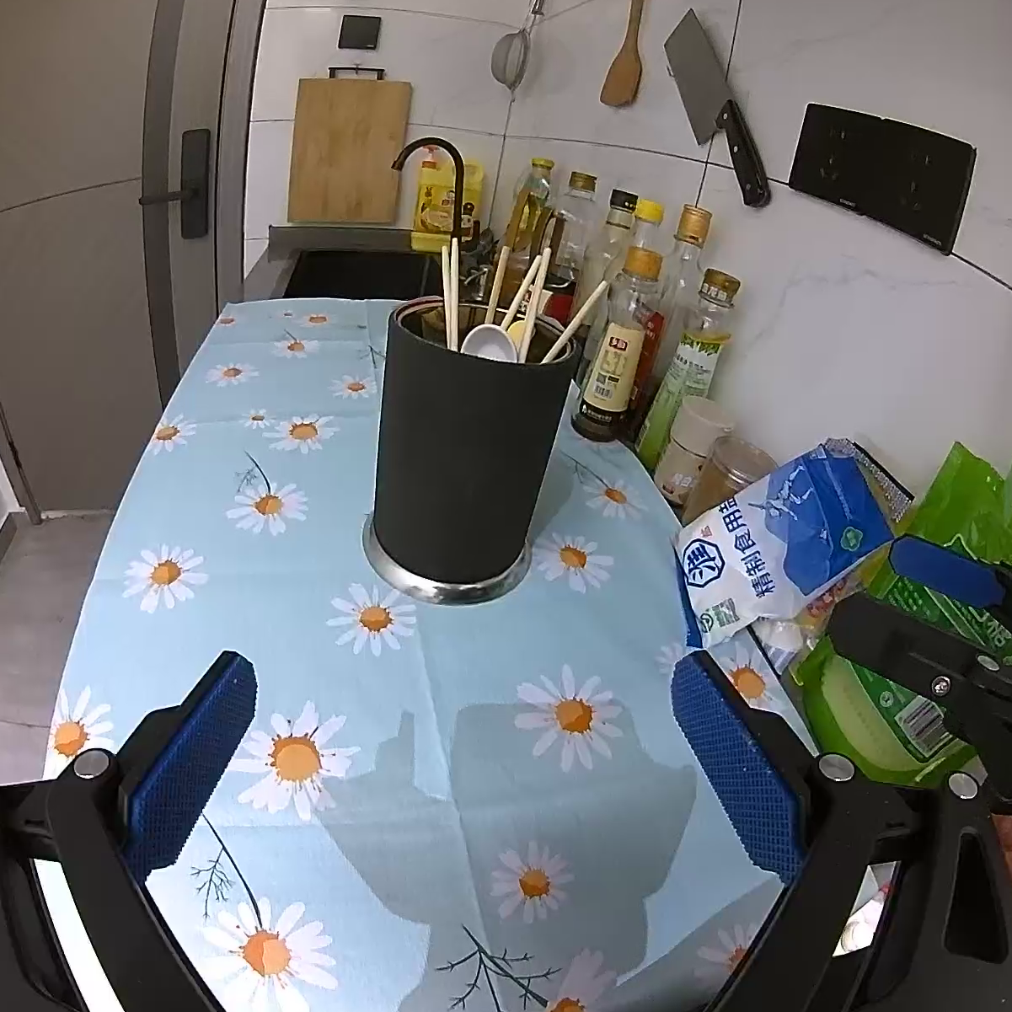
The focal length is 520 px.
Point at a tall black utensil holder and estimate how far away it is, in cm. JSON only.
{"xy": [467, 426], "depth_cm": 26.1}
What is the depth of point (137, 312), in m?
1.098
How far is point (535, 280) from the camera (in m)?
0.295
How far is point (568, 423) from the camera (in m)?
0.545
